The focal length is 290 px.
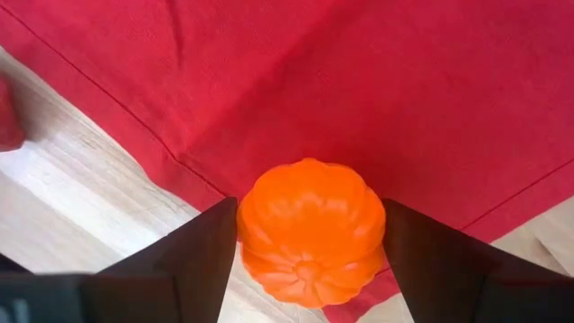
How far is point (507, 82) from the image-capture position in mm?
99

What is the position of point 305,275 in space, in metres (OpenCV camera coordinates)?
(0.006, 0.036, 0.092)

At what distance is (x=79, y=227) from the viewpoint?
141mm

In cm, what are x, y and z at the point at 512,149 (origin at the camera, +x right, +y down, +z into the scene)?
(8.3, -0.4, 10.6)

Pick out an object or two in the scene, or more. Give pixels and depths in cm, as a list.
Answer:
- orange pumpkin-shaped toy (311, 228): 8.8 cm

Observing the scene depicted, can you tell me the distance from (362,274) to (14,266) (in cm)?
17.8

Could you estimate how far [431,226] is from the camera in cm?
7.5

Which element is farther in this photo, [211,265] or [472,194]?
[472,194]

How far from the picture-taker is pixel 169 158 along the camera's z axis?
11.9cm

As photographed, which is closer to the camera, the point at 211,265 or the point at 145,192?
the point at 211,265

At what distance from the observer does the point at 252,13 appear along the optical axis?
9.8cm

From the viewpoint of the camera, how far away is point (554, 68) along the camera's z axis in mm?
96

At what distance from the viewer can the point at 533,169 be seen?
0.355 ft

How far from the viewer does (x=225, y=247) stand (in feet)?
0.264

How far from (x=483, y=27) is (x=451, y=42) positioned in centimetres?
1.0

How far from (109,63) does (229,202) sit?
70 mm

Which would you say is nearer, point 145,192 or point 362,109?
point 362,109

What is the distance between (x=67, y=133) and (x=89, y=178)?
0.021m
